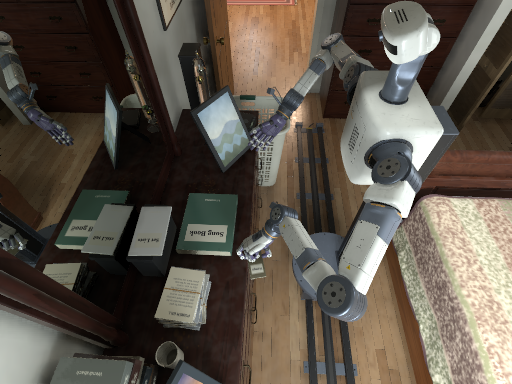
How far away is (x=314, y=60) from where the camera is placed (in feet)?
3.995

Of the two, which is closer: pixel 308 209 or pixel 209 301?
pixel 209 301

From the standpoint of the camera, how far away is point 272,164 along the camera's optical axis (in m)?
2.233

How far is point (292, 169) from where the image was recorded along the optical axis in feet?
8.519

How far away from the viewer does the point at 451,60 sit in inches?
95.89

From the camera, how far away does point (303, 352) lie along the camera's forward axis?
172.0 cm

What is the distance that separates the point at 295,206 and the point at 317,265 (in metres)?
1.625

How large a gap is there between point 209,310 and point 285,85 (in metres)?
2.952

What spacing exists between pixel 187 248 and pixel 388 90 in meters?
0.884

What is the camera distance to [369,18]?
2208mm

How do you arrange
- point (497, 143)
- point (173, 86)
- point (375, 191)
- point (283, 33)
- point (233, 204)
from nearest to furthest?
point (375, 191) < point (233, 204) < point (173, 86) < point (497, 143) < point (283, 33)

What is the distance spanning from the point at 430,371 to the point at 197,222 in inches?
52.26

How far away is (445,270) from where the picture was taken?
1.365 metres

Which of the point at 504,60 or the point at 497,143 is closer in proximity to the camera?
the point at 504,60

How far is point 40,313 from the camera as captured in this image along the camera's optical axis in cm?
63.4

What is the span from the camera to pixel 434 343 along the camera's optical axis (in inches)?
55.14

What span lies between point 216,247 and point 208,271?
0.097m

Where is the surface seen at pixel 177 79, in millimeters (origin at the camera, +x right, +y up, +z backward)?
(-462, 662, -1681)

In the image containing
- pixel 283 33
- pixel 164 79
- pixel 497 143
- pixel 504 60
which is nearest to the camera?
pixel 164 79

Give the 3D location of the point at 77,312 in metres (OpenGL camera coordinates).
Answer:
(-0.448, -0.303, -0.717)

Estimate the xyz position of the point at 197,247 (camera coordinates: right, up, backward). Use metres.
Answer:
(-0.233, -0.221, -1.138)

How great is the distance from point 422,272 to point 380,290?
464 millimetres
